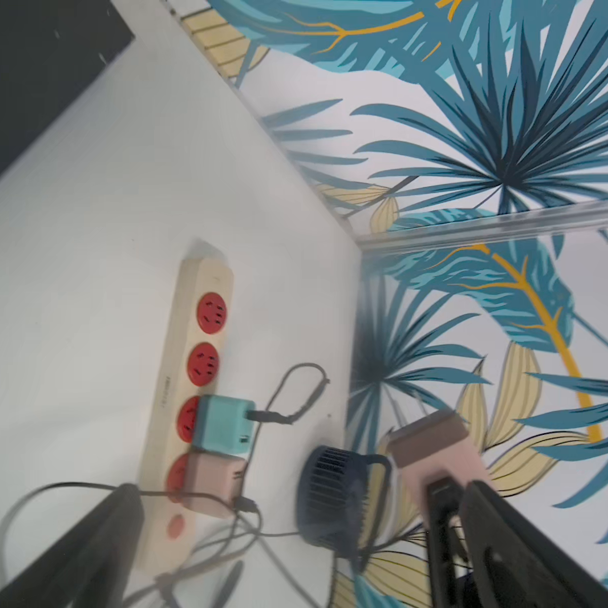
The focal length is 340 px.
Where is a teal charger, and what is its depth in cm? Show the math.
Location: (225, 429)
Opposite edges: (196, 420), (252, 429)
Apparent size = √((252 - 196)² + (429 - 420)²) = 57 px
Real size ≈ 5.0 cm
Depth = focal length × real size / apparent size = 340 × 5.0 / 57 = 29.8 cm
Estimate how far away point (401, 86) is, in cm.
40.8
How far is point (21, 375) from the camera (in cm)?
22.0
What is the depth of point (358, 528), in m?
0.507
